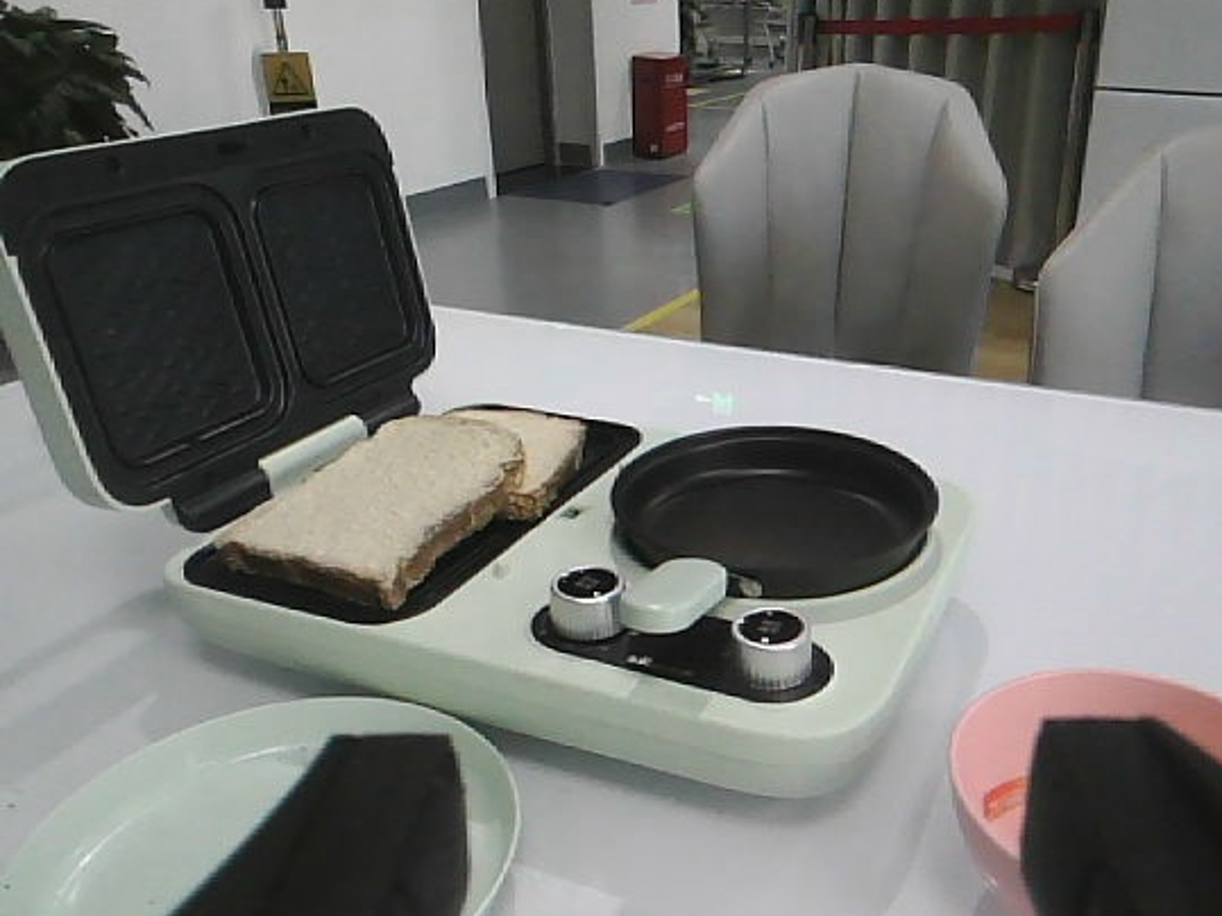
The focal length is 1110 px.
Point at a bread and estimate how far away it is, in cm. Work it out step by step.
Location: (366, 527)
Opposite edges: (289, 582), (515, 435)
Apparent size = sqrt((515 - 289)**2 + (582 - 435)**2) = 270 px
True size ~ 13.5 cm
Distance from the camera = focal length * true size / apparent size = 1110 * 13.5 / 270 = 55.5 cm
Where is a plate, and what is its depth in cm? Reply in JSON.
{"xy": [148, 828], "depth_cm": 45.1}
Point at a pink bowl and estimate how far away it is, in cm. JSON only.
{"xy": [994, 738], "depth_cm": 43.6}
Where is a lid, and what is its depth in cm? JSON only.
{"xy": [214, 300], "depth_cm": 57.7}
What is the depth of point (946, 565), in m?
0.532
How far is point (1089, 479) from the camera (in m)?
0.757
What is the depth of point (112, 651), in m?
0.577
